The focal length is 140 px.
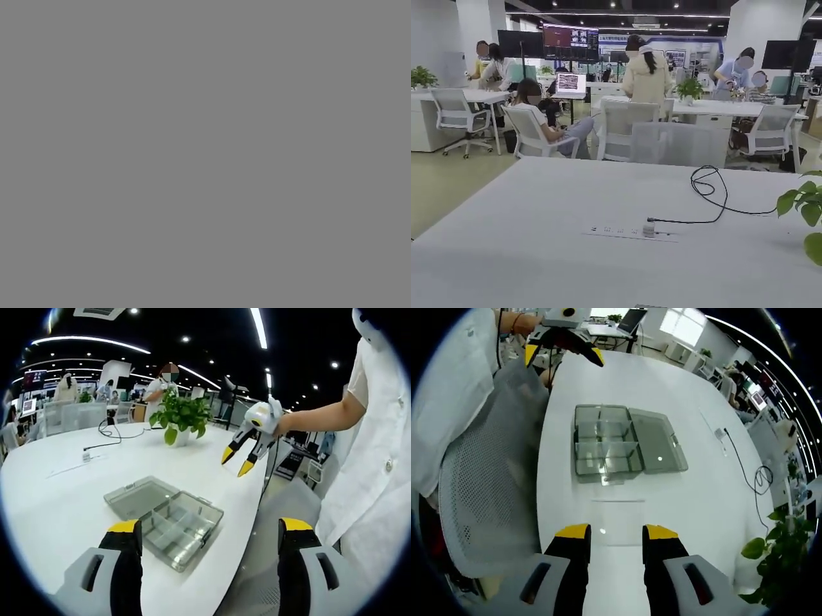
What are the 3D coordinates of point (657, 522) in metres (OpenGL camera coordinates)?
(0.080, -0.112, -0.242)

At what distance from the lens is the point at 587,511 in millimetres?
226

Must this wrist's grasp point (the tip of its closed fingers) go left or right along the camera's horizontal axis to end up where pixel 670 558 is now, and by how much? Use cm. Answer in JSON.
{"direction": "right", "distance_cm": 2.5}

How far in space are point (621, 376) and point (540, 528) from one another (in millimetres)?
549

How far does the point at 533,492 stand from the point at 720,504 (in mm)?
469

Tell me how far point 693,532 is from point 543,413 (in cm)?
49.0

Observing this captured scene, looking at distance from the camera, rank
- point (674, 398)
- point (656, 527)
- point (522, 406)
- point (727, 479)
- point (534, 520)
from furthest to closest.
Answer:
point (674, 398), point (727, 479), point (522, 406), point (534, 520), point (656, 527)

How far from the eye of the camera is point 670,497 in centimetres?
27.1

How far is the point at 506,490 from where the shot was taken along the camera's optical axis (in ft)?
0.538

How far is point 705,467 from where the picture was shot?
0.338 m

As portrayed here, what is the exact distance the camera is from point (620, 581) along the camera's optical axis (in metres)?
0.176

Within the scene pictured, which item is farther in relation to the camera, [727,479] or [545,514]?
[727,479]

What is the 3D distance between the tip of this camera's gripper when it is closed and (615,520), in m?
0.110

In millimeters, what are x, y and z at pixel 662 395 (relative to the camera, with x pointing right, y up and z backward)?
(178, 271, -454)

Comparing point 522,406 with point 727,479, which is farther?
point 727,479

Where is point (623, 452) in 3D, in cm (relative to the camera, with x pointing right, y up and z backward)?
(1.3, 2.5, -27.3)

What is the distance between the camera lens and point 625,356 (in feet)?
1.970

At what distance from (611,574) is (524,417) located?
0.372 m

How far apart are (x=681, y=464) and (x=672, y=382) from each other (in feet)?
1.656

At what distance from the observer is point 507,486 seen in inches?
6.67

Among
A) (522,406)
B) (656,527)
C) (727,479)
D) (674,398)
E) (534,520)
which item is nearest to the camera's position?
(656,527)

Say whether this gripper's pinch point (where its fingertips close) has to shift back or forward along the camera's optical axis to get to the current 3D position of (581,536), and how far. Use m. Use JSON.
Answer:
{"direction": "back", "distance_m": 0.041}

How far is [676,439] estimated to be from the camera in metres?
0.309

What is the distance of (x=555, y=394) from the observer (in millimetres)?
338

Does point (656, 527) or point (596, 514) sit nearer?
point (656, 527)

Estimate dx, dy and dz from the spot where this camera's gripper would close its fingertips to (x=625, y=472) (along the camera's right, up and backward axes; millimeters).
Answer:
(9, 50, -95)

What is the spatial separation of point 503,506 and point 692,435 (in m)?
0.510
